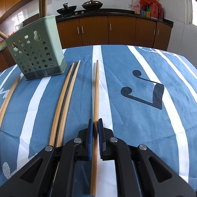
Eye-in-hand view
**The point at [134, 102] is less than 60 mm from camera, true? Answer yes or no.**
no

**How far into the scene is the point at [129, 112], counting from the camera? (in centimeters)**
13.9 cm

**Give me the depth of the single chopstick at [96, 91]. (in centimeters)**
16.6 cm

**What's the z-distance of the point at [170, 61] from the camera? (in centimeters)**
25.5 cm

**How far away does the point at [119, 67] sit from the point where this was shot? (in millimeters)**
216 mm

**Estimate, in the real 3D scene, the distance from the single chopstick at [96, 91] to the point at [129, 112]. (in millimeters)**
68 mm

